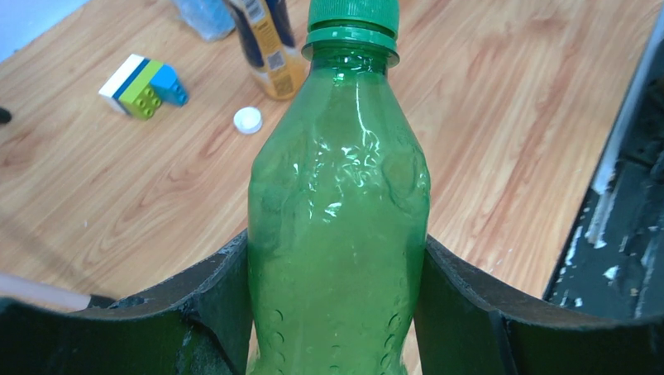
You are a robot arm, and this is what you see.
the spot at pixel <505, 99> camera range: 405 mm
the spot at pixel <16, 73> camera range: 480 mm
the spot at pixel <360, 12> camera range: 102 mm
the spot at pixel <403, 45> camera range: 457 mm
